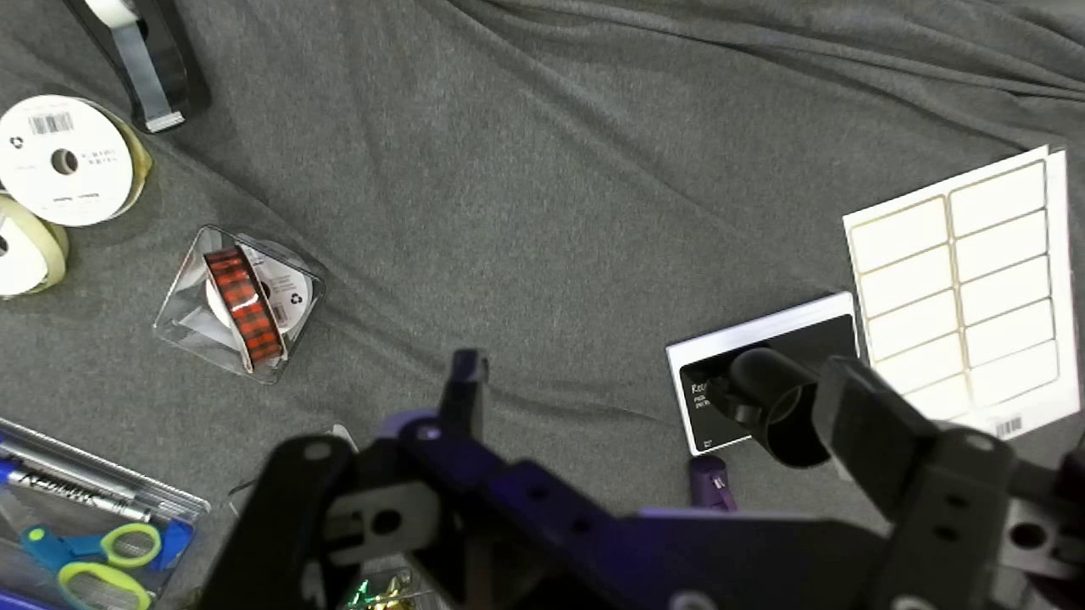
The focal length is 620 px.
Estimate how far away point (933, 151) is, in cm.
59.9
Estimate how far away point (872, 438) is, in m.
0.135
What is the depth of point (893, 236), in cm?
61.7
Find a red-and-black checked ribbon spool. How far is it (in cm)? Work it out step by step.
Location: (231, 272)
Edges: (224, 249), (265, 359)
Span in pixels = sqrt((265 - 224)**2 + (359 - 249)**2) = 117 px
True span ~ 8.5 cm
Distance = focal length * true span / span in pixels = 620 * 8.5 / 117 = 45.0 cm
